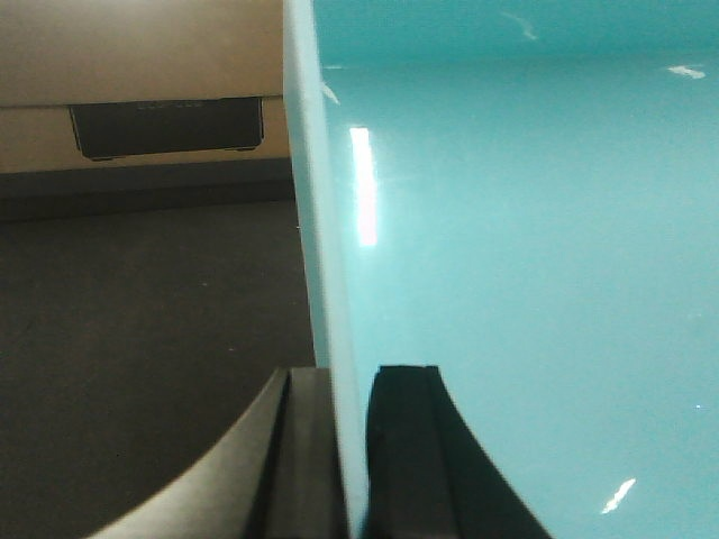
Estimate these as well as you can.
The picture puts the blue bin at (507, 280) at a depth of 20.5cm.
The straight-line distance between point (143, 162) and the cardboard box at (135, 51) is 14.8cm.
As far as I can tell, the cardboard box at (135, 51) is 69.5cm from the camera.
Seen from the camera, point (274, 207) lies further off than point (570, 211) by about 61.8cm.
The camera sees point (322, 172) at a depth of 12.0cm.
